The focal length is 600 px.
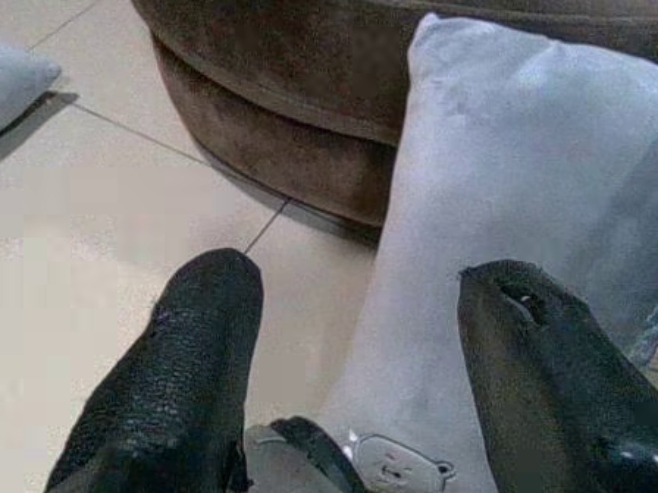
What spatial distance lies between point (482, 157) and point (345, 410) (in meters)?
0.248

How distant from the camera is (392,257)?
0.474 metres

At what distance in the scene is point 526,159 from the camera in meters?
0.400

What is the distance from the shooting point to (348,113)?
0.539 meters

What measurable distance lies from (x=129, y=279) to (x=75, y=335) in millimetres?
90

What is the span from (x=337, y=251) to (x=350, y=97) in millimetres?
252

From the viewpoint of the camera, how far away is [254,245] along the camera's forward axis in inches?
29.53

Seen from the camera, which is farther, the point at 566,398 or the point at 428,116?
the point at 428,116

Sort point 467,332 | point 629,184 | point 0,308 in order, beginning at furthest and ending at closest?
point 0,308, point 629,184, point 467,332

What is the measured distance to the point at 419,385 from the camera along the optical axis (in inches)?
18.28

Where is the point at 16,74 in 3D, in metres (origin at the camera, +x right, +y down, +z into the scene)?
(-0.442, -0.245, 0.826)

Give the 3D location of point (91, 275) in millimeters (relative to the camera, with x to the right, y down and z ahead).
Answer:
(-291, 35, 725)

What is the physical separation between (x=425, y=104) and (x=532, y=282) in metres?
0.370

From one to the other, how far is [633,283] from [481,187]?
0.124 m

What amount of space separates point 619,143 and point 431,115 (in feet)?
0.408

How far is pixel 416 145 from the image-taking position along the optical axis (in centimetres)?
44.8

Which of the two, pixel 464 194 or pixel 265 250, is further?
pixel 265 250

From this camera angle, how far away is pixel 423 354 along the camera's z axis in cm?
45.7

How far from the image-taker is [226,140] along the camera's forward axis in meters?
0.720

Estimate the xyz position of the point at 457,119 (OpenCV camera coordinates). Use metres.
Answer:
(0.089, -0.088, 0.416)

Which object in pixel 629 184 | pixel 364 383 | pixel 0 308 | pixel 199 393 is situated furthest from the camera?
pixel 0 308

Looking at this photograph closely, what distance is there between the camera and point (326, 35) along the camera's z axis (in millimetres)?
482

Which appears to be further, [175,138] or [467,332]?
[175,138]
